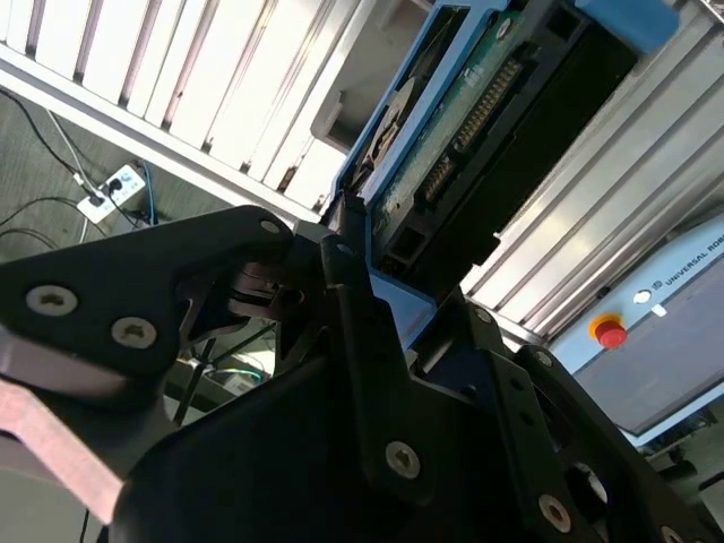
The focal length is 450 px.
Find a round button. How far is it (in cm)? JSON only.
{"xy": [612, 334], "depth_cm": 47.2}
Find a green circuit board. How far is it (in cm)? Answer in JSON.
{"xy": [471, 95], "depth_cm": 11.7}
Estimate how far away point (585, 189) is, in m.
0.44
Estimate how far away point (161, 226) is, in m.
0.09
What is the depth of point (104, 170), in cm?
130.8
